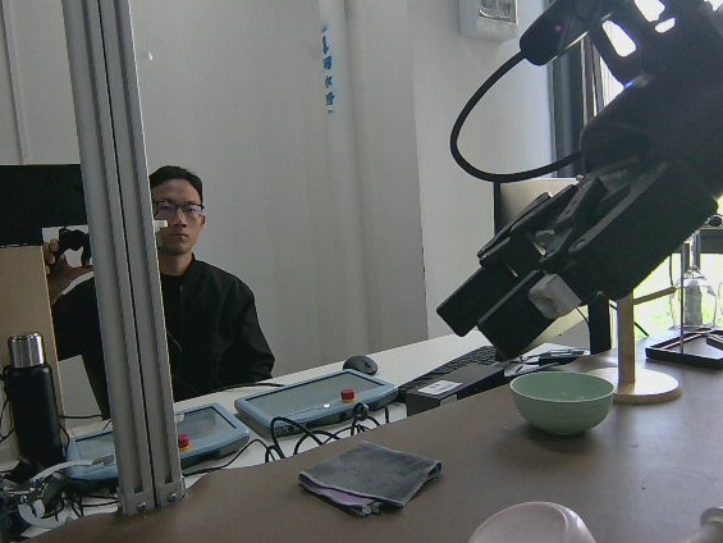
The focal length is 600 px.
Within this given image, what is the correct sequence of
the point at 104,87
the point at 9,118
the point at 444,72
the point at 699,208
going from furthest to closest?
the point at 444,72
the point at 9,118
the point at 104,87
the point at 699,208

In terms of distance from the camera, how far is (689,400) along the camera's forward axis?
2.870ft

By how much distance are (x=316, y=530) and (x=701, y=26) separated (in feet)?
1.710

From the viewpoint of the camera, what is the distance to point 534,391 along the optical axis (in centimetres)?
84.8

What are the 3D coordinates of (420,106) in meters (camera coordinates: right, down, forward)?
(0.243, -0.680, 2.472)

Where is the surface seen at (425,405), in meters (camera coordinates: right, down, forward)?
(0.117, 0.245, 1.090)

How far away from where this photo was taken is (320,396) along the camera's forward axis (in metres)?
1.252

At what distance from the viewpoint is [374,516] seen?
0.606 metres

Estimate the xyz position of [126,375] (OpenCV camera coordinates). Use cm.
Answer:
(-24.9, 11.1, 62.6)

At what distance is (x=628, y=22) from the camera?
31.7cm

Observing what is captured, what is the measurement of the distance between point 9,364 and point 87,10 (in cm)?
71.1

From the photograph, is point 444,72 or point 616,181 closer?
point 616,181

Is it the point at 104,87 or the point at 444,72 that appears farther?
the point at 444,72

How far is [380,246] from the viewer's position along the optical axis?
266.5cm

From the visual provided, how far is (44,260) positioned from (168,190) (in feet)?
2.075

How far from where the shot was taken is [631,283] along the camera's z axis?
27.0cm

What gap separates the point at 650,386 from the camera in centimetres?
91.2

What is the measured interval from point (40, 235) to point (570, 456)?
0.993 metres

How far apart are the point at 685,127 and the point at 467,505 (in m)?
0.453

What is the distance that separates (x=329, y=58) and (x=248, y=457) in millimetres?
2093

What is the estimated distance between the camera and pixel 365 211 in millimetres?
2718

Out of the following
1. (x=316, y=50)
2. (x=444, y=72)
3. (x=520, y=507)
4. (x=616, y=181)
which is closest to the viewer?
(x=520, y=507)

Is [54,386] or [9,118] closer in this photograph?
[54,386]
